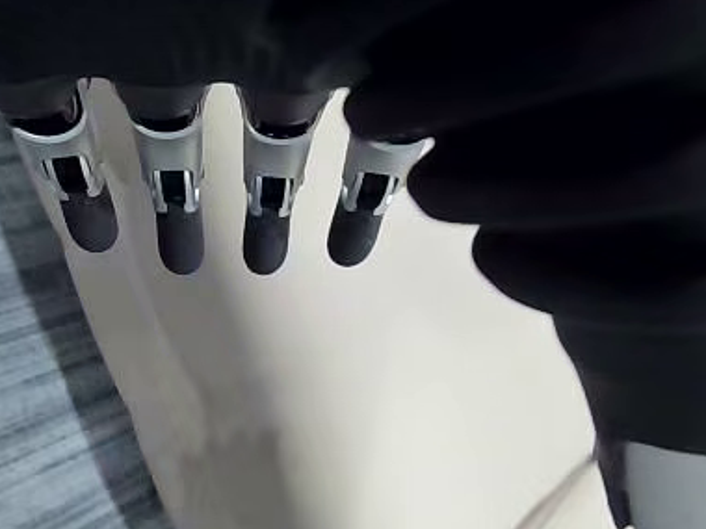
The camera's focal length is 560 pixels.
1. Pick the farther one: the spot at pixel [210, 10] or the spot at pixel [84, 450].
the spot at pixel [84, 450]
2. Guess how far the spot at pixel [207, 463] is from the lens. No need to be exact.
51 cm
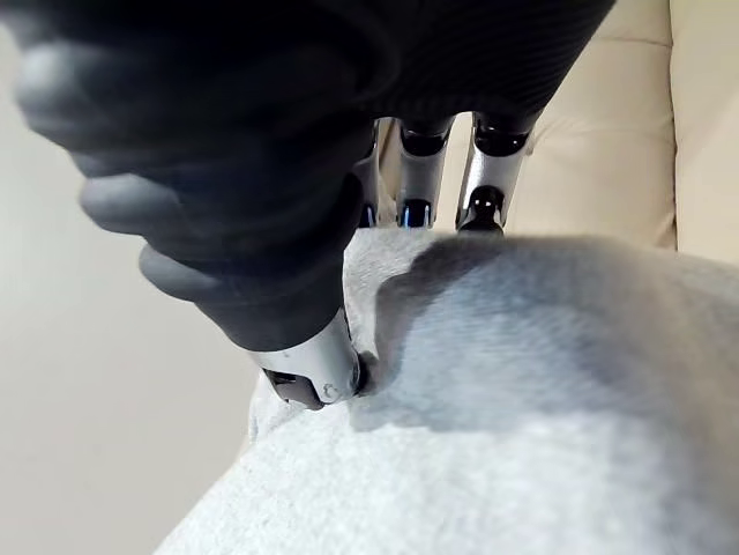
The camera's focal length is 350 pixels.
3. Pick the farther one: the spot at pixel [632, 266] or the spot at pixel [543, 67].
the spot at pixel [632, 266]
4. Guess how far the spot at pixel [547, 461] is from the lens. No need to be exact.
7 cm
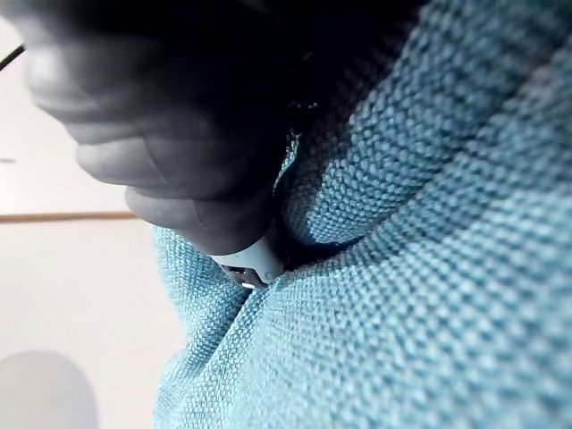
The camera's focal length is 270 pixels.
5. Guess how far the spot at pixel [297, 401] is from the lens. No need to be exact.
6 cm
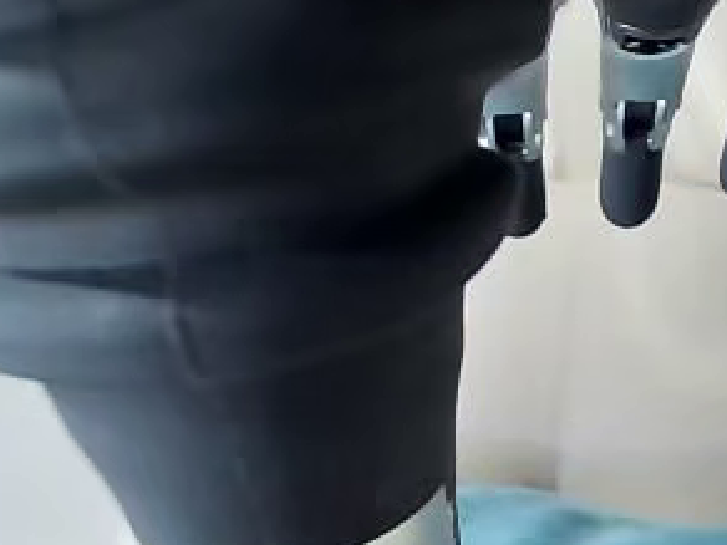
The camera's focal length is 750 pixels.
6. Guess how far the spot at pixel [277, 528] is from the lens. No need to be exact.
7 cm
